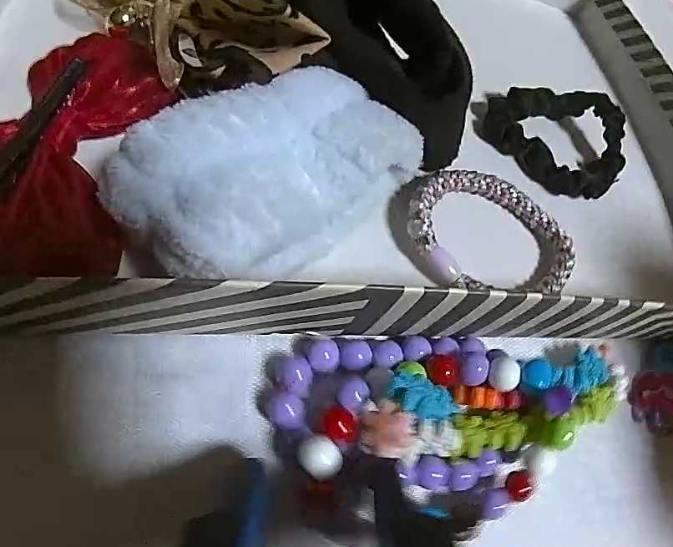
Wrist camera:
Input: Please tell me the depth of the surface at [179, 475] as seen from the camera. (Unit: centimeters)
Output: 11.7 cm
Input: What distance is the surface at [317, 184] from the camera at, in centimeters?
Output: 13.4 cm
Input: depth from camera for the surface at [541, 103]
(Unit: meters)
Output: 0.203 m
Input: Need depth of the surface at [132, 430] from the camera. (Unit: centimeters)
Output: 11.9 cm
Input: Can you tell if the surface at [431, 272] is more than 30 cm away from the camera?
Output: no
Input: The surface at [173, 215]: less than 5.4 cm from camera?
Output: no
